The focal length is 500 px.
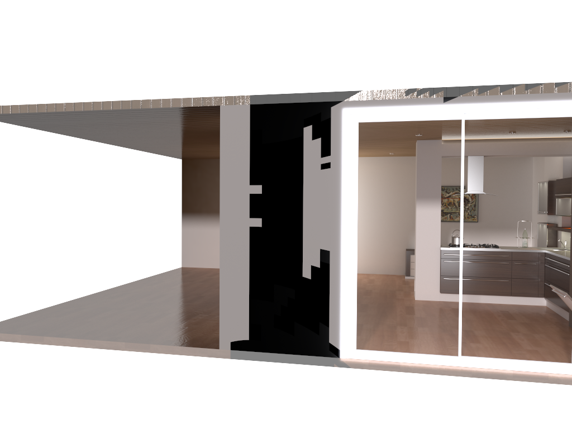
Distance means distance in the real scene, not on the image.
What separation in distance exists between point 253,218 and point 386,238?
21.5 feet

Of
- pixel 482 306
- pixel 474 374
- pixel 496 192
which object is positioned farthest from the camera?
pixel 496 192

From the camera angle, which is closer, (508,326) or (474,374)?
(474,374)

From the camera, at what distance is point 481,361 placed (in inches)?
196

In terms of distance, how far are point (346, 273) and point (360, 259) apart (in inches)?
253

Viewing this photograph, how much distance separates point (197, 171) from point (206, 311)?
5634 mm

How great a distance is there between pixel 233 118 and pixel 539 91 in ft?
10.1

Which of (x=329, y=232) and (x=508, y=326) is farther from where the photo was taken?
(x=508, y=326)

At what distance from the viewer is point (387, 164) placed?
11.3 metres

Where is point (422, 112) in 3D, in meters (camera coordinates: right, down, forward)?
(1.38, -1.03, 5.02)

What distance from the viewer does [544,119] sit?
20.3 ft

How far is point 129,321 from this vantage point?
22.2ft

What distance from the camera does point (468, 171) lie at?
325 inches

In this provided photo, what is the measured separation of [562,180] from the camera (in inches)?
309

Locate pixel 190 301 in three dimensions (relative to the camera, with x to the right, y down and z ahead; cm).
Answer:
(-157, 143, 812)

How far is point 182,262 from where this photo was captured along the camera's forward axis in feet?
40.9

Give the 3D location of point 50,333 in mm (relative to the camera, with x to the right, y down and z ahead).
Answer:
(-2921, 1472, 6145)

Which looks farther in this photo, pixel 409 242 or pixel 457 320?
pixel 409 242

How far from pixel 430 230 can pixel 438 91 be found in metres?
3.80

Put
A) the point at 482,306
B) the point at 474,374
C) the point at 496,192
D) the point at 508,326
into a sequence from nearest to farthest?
the point at 474,374 → the point at 508,326 → the point at 482,306 → the point at 496,192

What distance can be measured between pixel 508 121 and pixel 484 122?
29 cm

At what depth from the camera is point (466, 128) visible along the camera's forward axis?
7.02m

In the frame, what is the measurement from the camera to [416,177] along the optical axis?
8354mm
